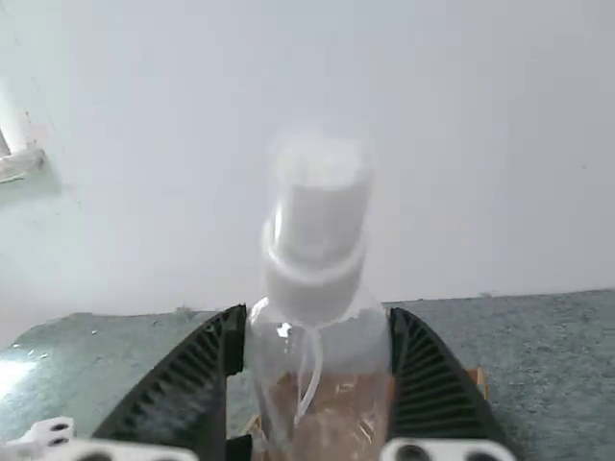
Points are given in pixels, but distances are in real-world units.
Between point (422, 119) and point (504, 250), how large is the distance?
0.543 ft

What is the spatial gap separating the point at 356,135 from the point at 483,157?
132 millimetres

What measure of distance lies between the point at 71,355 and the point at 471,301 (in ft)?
1.741

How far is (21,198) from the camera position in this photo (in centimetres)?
66.6

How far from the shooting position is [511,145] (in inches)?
16.70

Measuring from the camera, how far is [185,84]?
50.9cm

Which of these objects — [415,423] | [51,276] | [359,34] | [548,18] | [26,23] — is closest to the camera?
[415,423]

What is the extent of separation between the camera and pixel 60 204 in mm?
645

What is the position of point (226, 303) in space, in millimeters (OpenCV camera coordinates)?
(-128, 102, 614)

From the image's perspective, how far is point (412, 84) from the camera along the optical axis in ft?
1.415

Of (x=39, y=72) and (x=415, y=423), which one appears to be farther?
(x=39, y=72)

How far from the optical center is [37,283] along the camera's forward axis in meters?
0.731

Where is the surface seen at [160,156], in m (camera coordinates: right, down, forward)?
(-0.200, -0.096, 0.558)

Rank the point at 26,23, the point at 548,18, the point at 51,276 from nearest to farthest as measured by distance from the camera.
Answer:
the point at 548,18, the point at 26,23, the point at 51,276

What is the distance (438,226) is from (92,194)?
1.559 ft

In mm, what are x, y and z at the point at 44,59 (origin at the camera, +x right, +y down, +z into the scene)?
(-350, -221, 556)

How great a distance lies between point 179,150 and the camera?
0.545 meters

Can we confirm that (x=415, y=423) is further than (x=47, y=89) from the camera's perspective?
No

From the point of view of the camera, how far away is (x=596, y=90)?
1.263ft

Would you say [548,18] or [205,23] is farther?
[205,23]

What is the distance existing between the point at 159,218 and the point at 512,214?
442 mm

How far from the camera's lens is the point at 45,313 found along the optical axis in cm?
75.5

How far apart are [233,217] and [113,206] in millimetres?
189
